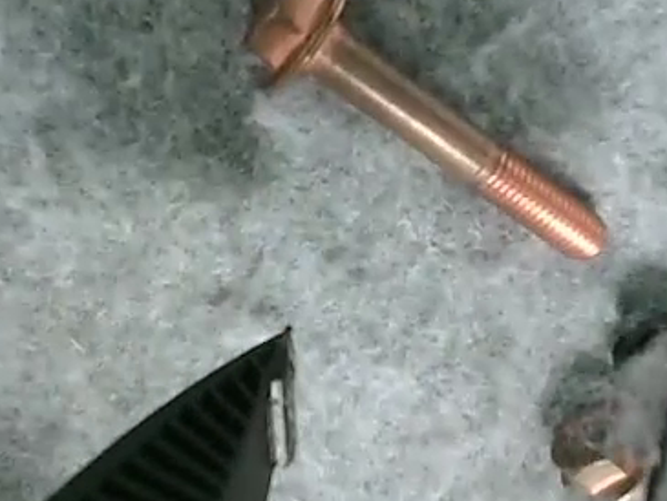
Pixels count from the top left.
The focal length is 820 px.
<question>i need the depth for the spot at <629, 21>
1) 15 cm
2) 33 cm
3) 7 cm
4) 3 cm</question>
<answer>1</answer>
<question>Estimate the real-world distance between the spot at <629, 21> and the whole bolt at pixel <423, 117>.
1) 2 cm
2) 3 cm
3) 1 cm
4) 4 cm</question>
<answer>4</answer>
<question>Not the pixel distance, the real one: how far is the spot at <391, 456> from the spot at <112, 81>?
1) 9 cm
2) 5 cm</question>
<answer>1</answer>
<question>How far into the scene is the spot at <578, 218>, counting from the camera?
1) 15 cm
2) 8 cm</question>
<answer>1</answer>
